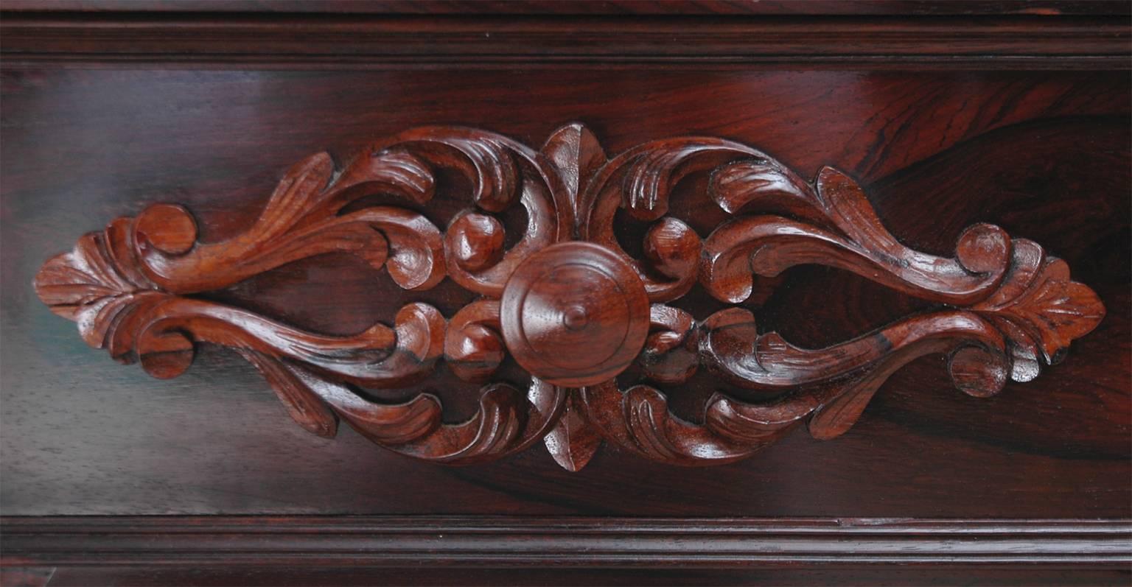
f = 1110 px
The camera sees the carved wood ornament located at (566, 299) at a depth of 36.4 cm.
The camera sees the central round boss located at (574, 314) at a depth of 36.2 cm.
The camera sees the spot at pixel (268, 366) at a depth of 39.4 cm.
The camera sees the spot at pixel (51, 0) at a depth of 36.0 cm.
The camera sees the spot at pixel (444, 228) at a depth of 39.1 cm.
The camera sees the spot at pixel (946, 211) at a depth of 39.0 cm.
